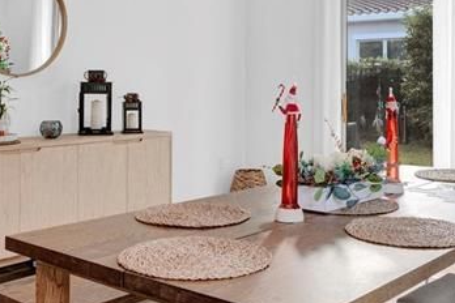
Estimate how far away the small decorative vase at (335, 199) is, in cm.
217.2
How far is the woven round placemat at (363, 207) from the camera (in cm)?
219.9
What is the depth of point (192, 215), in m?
2.055
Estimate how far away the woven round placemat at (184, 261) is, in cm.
156.7
